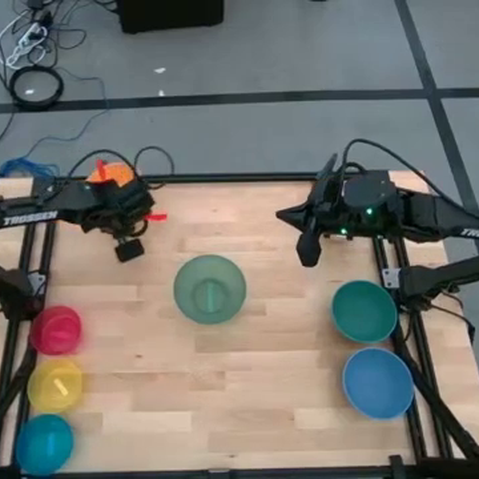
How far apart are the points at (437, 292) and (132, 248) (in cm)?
66.2
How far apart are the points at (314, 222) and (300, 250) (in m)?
0.068
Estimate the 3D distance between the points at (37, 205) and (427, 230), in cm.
64.5
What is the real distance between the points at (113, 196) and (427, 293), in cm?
68.1
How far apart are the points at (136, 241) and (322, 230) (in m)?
0.413
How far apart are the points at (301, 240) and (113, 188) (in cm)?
45.4
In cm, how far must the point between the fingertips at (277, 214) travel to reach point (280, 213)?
1.1
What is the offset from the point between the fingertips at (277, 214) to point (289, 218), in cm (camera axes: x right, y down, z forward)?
1.8, 0.9, -2.6
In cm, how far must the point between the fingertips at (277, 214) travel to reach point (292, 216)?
4.0
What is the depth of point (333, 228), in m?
0.742
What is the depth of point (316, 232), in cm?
75.5
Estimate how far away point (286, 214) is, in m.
0.801
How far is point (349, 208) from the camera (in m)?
0.729
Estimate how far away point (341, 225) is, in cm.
73.1
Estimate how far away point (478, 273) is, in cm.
80.6
